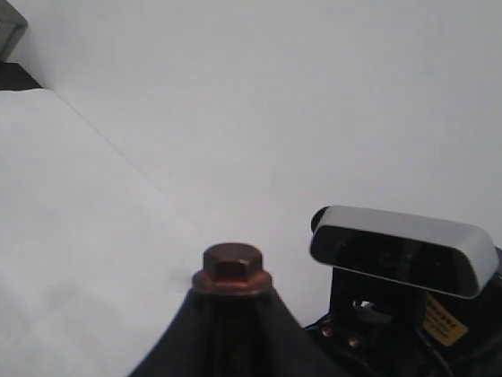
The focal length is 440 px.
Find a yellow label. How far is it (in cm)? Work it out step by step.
Location: (440, 326)
Edge pixels: (428, 332), (447, 311)
Span in pixels = √((447 - 428)² + (332 - 311)²) = 28 px
Physical span ≈ 1.3 cm
Depth = focal length · physical span / span in pixels = 440 · 1.3 / 28 = 20.4 cm
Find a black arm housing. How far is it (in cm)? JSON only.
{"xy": [387, 367], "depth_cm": 19.3}
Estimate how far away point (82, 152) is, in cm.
67.8
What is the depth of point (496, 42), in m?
0.542
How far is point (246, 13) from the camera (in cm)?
62.0
